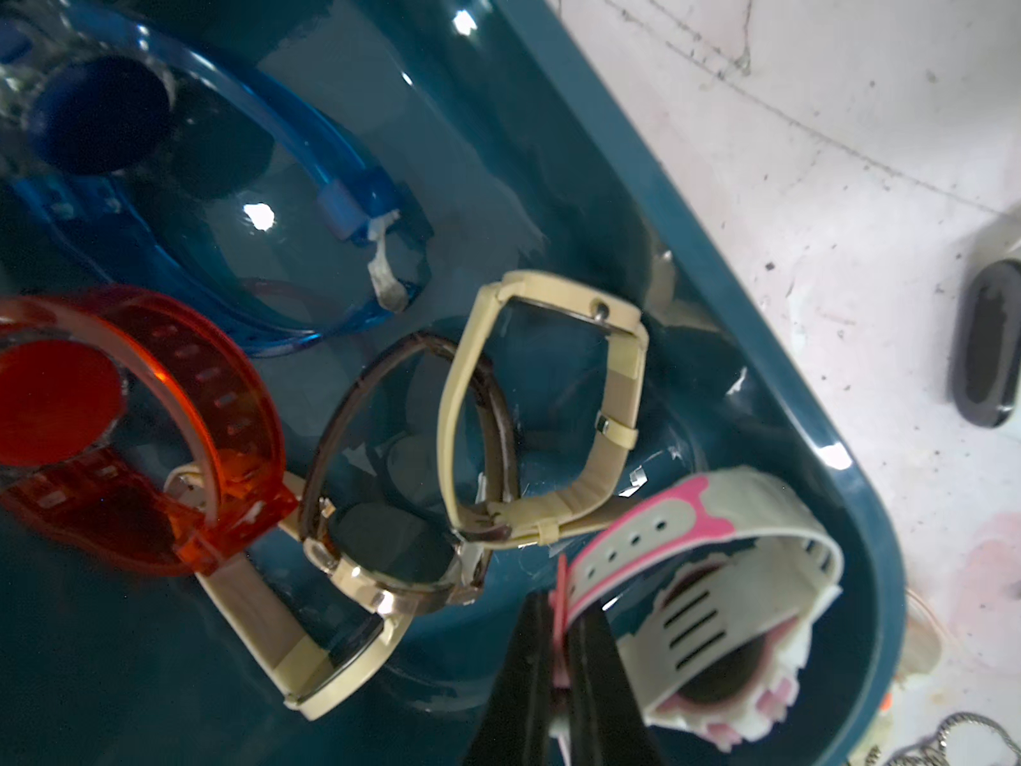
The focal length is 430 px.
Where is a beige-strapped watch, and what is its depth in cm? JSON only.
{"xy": [570, 512], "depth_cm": 11.2}
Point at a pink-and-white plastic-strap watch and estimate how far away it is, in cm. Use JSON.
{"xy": [761, 592], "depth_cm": 8.3}
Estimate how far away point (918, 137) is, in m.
0.12
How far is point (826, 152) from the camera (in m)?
0.12
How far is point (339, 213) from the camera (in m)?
0.10
